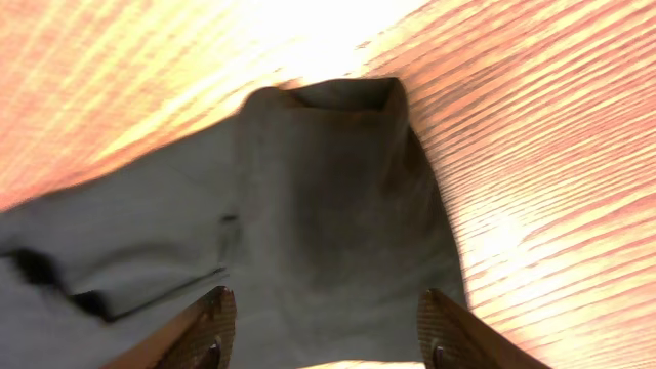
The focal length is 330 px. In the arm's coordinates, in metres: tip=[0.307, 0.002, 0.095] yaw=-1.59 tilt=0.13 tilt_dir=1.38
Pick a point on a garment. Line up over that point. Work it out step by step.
Garment: pixel (290, 198)
Where the gripper would land: (348, 179)
Gap right in the picture ≈ -0.032 m
Gap up in the picture ≈ -0.013 m
Picture right, in the arm's axes = (cos(yaw), sin(yaw)) = (cos(-1.59), sin(-1.59)) = (-0.019, -1.000)
Picture up, in the arm's axes = (-sin(yaw), cos(yaw)) = (1.000, -0.019)
Move = gap right · picture right + gap up · picture up = -0.032 · (-0.019, -1.000) + (-0.013) · (1.000, -0.019) = (-0.012, 0.032) m
Goal = tip + move = (0.307, 0.002) + (-0.012, 0.032) = (0.295, 0.034) m
Distance to move = √((-0.012)² + 0.032²) = 0.034 m
Lined up before the move (within 0.02 m)? 0.034 ≥ 0.02, so no
